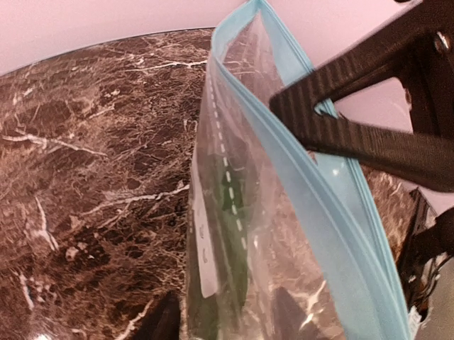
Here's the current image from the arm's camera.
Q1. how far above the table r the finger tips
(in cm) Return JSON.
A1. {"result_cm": 16.3}

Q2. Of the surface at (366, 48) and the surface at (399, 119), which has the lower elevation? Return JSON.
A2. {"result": "surface at (399, 119)"}

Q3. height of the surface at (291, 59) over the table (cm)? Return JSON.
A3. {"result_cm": 23.0}

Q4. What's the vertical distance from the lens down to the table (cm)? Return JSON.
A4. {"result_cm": 26.4}

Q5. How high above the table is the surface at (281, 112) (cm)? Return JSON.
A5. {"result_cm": 22.0}

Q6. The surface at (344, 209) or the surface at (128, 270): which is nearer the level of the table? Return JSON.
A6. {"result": "surface at (128, 270)"}

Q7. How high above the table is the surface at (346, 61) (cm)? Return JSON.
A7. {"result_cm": 24.4}

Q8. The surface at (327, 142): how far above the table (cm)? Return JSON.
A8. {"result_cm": 22.5}

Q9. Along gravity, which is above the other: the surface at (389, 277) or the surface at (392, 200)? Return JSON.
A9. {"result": "surface at (389, 277)"}

